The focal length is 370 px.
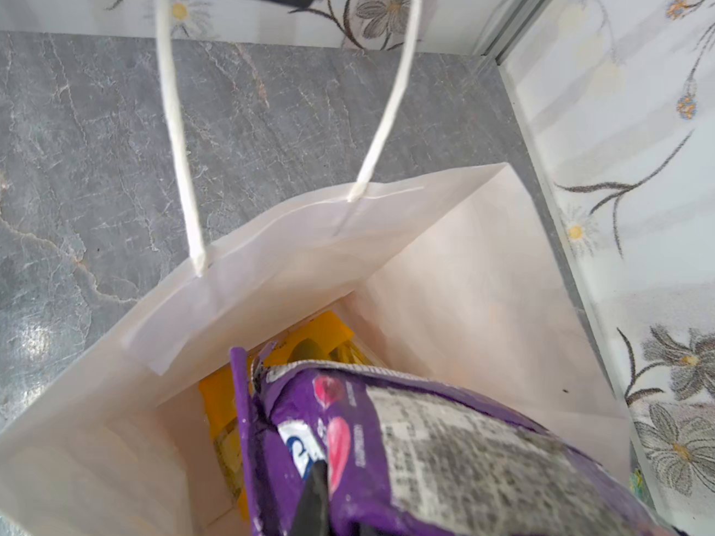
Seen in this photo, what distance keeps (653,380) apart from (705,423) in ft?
0.203

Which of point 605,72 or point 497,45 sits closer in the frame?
point 605,72

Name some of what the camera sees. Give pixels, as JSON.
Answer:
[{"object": "purple snack packet", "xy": [460, 455]}, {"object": "orange-yellow packet", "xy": [217, 405]}]

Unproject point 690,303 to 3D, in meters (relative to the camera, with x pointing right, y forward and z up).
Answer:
(0.387, 0.447, -0.039)

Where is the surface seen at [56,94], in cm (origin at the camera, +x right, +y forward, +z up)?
(-31.7, 38.1, 17.0)

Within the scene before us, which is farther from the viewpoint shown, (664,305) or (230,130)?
(664,305)

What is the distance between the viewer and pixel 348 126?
0.483 meters

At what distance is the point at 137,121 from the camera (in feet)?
1.310

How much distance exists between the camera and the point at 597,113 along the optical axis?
0.513 metres

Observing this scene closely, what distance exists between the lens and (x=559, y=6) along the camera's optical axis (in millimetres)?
538

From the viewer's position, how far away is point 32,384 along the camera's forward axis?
12.07 inches

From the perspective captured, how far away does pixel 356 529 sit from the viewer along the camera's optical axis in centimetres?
6.8

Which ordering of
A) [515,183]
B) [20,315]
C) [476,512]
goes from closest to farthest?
[476,512] < [515,183] < [20,315]

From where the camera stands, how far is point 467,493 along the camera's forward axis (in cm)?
7.8

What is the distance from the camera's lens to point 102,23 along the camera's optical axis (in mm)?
439

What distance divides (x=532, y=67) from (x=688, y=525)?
0.620 m

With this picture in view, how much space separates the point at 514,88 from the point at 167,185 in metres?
0.550

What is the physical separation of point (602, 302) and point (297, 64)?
1.701ft
